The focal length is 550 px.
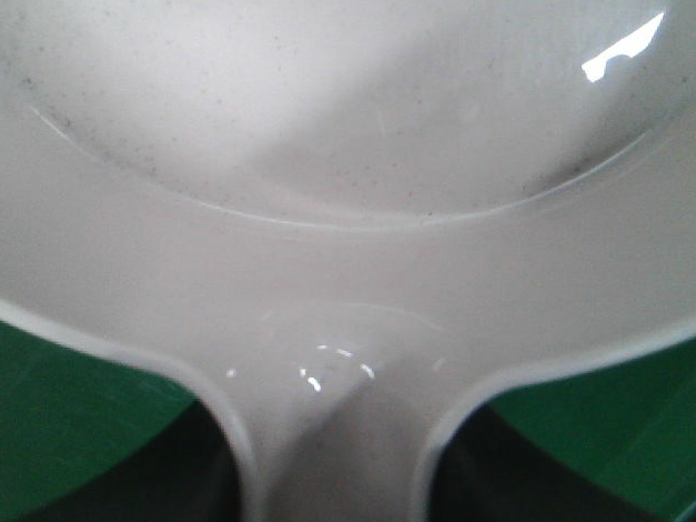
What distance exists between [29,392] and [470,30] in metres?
0.184

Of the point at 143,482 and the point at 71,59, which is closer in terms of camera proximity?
the point at 143,482

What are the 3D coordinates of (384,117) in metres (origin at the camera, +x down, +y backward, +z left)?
(-0.035, -0.130, -0.009)

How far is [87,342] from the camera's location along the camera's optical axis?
0.331ft

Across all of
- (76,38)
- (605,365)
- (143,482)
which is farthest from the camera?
(605,365)

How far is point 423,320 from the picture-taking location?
11.3cm

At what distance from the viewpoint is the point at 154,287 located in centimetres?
10.8

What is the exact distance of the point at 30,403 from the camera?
194 millimetres

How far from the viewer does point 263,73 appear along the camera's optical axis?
0.126 metres

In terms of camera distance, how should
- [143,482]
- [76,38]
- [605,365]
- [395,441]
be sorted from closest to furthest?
[143,482]
[395,441]
[76,38]
[605,365]

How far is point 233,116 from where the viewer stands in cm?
12.8

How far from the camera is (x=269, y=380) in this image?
0.099 metres

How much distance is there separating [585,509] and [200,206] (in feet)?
0.335

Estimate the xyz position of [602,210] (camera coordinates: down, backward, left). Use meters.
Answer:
(-0.011, -0.122, -0.056)

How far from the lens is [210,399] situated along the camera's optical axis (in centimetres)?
9.2

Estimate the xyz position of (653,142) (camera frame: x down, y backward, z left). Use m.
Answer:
(-0.027, -0.125, -0.069)

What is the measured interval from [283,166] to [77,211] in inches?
1.83

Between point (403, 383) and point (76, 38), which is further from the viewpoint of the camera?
point (76, 38)

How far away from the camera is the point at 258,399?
0.094m

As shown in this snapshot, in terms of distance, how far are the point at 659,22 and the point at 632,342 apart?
0.070m

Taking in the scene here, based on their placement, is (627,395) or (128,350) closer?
(128,350)

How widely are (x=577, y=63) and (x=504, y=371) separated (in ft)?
0.246

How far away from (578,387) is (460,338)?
0.339ft
